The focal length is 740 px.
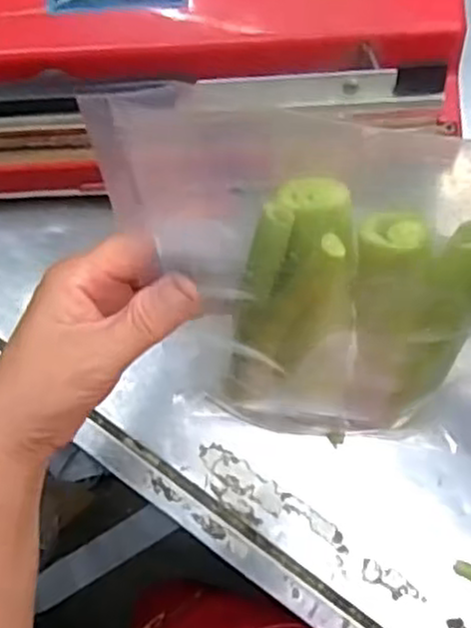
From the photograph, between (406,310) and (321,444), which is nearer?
(406,310)

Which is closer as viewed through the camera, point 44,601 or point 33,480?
point 33,480

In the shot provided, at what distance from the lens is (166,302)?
31.1 cm

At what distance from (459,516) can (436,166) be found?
232 mm

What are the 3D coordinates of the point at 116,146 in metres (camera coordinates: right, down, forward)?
(-0.079, -0.108, 0.490)

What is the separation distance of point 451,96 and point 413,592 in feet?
1.053

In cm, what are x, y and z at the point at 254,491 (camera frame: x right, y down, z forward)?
(1.3, 12.1, 48.7)

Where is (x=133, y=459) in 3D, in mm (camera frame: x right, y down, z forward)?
(-67, 97, 474)

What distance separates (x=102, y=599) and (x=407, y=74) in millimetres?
1028

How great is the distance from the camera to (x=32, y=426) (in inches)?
12.59

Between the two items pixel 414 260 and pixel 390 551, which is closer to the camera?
pixel 414 260

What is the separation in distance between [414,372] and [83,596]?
39.54 inches

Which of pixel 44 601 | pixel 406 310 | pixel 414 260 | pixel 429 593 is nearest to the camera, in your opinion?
pixel 414 260

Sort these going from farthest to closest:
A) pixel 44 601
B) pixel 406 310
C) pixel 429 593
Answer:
pixel 44 601, pixel 429 593, pixel 406 310

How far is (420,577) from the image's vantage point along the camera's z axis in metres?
0.471

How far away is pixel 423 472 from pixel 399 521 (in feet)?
0.118

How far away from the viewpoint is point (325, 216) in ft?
0.887

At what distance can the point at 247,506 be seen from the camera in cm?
48.4

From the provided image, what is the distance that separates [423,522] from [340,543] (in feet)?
0.185

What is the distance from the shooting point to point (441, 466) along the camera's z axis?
486mm

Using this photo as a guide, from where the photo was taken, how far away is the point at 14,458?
32.1 cm

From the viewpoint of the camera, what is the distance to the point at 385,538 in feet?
1.570

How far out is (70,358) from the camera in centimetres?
31.5
